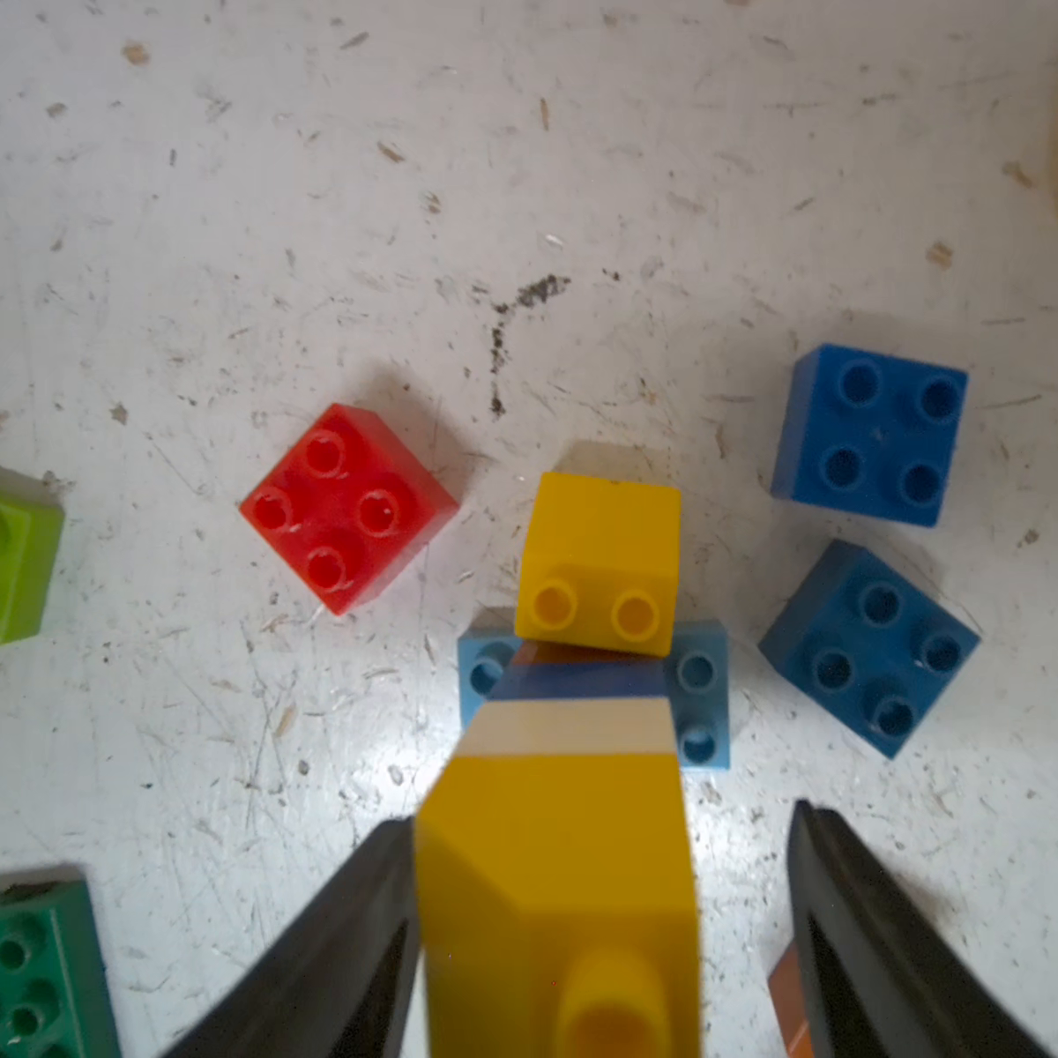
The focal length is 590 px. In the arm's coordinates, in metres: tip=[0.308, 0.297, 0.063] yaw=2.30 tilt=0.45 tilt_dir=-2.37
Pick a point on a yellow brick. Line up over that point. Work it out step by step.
Yellow brick: pixel (599, 560)
Where the gripper would land: (606, 726)
Error right in the image: about -0.002 m
Error up in the image: about 0.042 m
Image right, in the arm's axes = (cos(yaw), sin(yaw)) = (cos(2.30), sin(2.30)) = (-0.666, 0.746)
Image up, in the arm's axes = (-sin(yaw), cos(yaw)) = (-0.746, -0.666)
Move = error right * image right + error up * image up = -0.002 * (-0.666, 0.746) + 0.042 * (-0.746, -0.666) = (-0.030, -0.029) m
Target = tip + move = (0.308, 0.297) + (-0.030, -0.029) = (0.278, 0.268) m
Distance to move = sqrt((-0.030)^2 + (-0.029)^2) = 0.042 m
Lined up already (within 0.02 m)? 0.042 >= 0.02, so no
